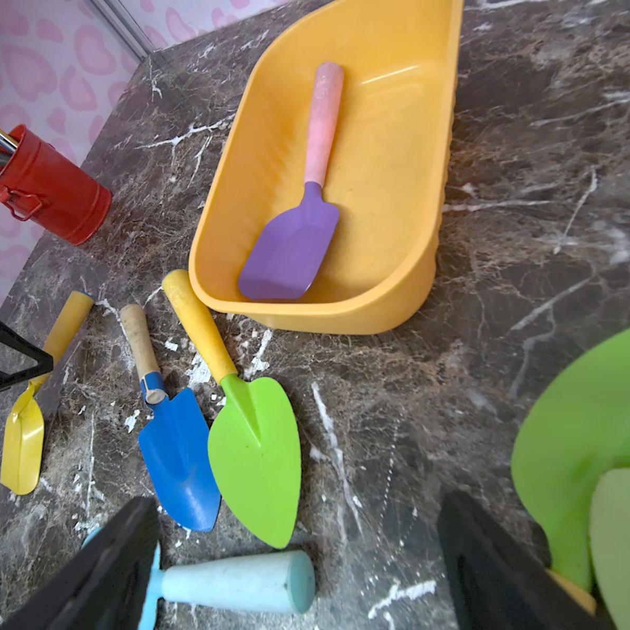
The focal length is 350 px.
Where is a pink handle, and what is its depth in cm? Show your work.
Pixel: (328, 82)
Opposite edges: (315, 182), (331, 62)
Size in the image = sqrt((331 - 315)^2 + (182 - 62)^2) = 121 px
Real size: about 9.5 cm
Depth = focal length * real size / size in the image = 350 * 9.5 / 121 = 27.5 cm
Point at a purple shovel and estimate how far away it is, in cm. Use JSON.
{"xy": [290, 250], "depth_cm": 27.1}
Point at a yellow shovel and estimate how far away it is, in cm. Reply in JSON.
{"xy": [24, 425], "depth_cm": 35.7}
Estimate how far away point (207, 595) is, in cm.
20.3
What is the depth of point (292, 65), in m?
0.301
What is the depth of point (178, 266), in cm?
36.6
